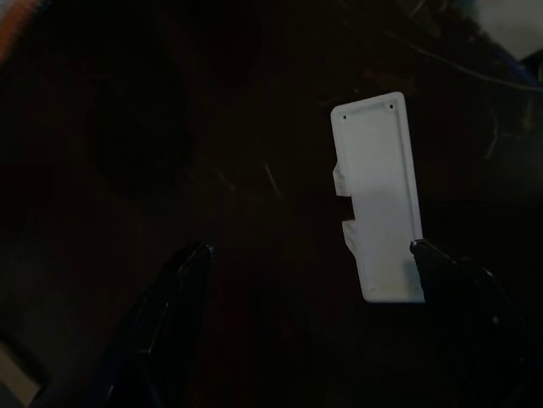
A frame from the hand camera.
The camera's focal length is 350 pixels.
The camera is separated from point x=481, y=283 by seventy-six millimetres.
The z-distance from the camera to point x=484, y=102 is one hundred eighteen millimetres.
From the viewpoint of this photo, point x=208, y=173 is one hundred sixty-one millimetres away.
